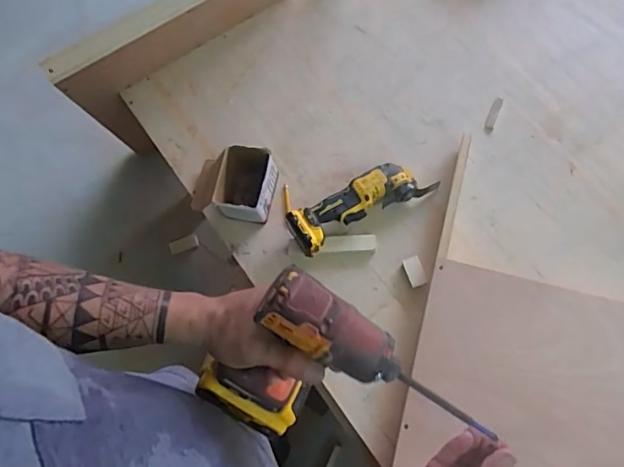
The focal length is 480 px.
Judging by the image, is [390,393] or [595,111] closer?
[390,393]

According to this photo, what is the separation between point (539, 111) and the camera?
39.68 inches

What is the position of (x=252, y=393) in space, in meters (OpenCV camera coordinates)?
(-0.059, 0.164, 0.515)

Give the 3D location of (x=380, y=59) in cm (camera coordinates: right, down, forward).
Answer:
(16.3, -41.0, 110.3)

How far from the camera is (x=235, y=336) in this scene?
1.457 feet

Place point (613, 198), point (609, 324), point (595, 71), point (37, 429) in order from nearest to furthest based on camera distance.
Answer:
point (37, 429) → point (609, 324) → point (613, 198) → point (595, 71)

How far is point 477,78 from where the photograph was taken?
104.8 cm

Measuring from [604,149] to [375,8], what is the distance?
0.62 m

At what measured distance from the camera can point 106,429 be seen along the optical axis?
294 mm

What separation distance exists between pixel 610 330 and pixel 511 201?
30.4 centimetres

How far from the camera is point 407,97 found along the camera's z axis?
1069 mm

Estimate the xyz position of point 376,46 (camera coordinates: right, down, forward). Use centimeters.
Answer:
(15.3, -44.3, 110.8)

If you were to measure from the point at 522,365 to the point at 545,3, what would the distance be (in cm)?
86.5

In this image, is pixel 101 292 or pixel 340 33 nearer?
pixel 101 292

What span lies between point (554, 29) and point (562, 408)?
0.84 metres

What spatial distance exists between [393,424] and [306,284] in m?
0.55

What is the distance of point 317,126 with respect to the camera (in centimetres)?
105.1

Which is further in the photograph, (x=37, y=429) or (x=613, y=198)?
(x=613, y=198)

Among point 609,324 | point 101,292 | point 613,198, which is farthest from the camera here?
point 613,198

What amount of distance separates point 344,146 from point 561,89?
19.92 inches

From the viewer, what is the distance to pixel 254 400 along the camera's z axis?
519mm

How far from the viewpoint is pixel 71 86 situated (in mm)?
997

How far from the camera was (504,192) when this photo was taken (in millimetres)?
964
